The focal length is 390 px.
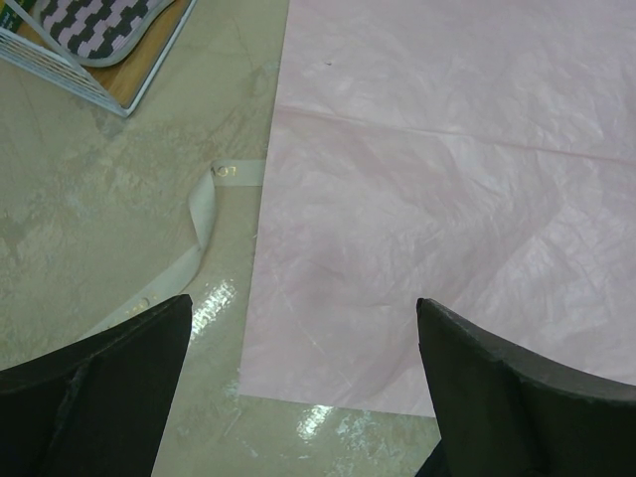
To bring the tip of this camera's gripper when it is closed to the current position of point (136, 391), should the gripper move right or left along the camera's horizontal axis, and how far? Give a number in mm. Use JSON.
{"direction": "left", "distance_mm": 42}

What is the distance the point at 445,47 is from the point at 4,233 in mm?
452

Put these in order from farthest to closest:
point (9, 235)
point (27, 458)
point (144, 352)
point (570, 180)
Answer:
point (570, 180)
point (9, 235)
point (144, 352)
point (27, 458)

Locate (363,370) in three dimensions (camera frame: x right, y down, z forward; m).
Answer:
(0.035, 0.117, 0.351)

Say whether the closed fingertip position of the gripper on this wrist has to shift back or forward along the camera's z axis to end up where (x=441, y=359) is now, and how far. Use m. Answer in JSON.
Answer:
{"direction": "back", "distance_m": 0.030}

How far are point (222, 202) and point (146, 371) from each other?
264 mm

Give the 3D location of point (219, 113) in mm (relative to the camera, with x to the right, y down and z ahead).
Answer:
(-100, -121, 366)

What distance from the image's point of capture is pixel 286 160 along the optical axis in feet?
1.194

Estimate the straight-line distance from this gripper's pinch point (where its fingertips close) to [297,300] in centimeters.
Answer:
20.7

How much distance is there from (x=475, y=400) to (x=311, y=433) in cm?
28.9

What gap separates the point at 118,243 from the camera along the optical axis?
349mm

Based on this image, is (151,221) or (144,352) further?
(151,221)

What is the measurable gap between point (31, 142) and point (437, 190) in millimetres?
381

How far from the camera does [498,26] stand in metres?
0.393

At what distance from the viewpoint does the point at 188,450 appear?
1.105ft

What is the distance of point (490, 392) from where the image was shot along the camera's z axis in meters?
0.086

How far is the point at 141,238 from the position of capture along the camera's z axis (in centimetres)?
35.0

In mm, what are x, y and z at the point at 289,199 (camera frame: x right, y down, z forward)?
(-32, -39, 361)

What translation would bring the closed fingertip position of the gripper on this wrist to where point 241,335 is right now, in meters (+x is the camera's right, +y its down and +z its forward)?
(-0.066, 0.060, 0.200)

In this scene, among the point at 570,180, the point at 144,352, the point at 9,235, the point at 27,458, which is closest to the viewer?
the point at 27,458

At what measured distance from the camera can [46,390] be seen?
0.227 ft

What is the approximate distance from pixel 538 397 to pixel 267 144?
335 mm

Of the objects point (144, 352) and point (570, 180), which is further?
point (570, 180)

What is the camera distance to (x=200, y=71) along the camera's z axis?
1.210 feet

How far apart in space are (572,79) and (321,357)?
1.238 ft

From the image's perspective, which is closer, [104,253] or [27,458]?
[27,458]

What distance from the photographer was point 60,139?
354mm
